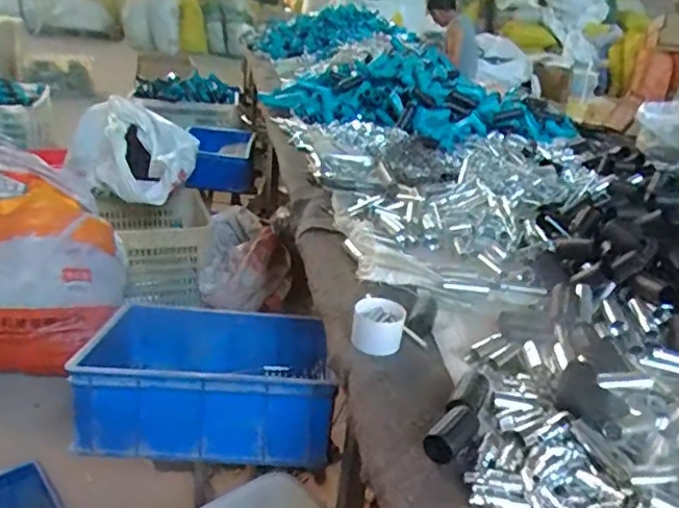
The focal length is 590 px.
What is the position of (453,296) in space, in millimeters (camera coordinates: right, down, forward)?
(174, 64, 901)

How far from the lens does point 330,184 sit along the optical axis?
131.5 centimetres

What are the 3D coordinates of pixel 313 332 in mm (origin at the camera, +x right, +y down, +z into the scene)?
(-50, 154, 1156)

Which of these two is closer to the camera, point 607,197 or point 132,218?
point 607,197

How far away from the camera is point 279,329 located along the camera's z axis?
1141 mm

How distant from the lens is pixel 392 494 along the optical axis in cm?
55.0

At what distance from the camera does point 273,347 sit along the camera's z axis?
1.139 metres

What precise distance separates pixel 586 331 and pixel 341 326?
13.34 inches

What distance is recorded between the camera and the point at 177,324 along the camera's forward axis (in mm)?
1071

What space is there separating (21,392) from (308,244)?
35.42 inches

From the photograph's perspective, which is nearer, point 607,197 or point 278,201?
point 607,197

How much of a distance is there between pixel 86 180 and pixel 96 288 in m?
0.422

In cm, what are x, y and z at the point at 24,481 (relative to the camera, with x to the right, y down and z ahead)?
(-58.0, 41.9, 108.7)

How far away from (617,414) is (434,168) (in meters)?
0.997

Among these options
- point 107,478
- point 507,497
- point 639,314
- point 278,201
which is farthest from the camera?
point 278,201

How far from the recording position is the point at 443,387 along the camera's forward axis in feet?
2.237

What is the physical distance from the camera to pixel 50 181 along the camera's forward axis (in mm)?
1551

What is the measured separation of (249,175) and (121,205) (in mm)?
540

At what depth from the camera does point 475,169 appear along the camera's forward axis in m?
1.399

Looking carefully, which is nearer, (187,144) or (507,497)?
(507,497)

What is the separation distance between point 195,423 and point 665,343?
0.678 m

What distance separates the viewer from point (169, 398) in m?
0.856

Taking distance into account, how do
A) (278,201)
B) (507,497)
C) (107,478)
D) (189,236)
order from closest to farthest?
(507,497) → (107,478) → (189,236) → (278,201)
